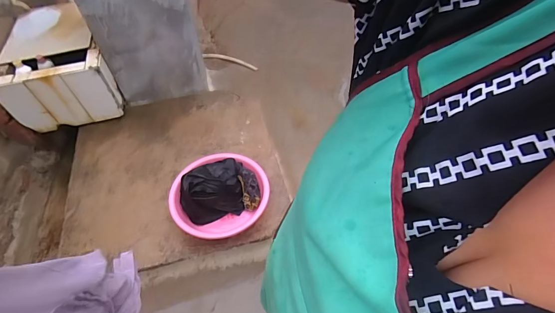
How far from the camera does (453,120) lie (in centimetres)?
16.5

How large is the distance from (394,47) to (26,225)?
1.672 m

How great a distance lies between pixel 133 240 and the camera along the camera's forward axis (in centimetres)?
118.2

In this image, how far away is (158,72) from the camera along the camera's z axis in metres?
1.468

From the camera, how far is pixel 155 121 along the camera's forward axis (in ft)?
5.098

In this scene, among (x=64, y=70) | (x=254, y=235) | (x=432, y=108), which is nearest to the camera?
(x=432, y=108)

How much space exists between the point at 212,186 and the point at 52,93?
2.704ft

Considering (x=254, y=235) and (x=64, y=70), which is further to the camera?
(x=64, y=70)

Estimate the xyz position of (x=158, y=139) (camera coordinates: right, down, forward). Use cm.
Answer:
(-51.7, -7.3, 146.7)

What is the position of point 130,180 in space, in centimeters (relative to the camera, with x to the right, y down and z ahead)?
(-58.3, 9.6, 133.3)

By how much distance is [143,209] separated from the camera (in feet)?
4.112

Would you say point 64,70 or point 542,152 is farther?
point 64,70

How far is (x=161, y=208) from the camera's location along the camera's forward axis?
4.114 ft

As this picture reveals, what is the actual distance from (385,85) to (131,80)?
154.6cm

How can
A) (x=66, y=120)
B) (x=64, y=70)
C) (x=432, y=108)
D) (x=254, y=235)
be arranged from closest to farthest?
1. (x=432, y=108)
2. (x=254, y=235)
3. (x=64, y=70)
4. (x=66, y=120)

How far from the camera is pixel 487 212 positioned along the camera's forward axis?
14.9 cm

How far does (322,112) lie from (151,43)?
3.120 ft

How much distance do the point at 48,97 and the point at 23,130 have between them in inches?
10.49

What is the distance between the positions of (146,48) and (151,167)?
0.480 meters

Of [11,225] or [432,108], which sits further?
[11,225]

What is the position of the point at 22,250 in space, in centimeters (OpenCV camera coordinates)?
(-104.0, 38.1, 136.9)

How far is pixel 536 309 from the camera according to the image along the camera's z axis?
0.434 ft

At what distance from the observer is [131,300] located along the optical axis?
0.710 metres
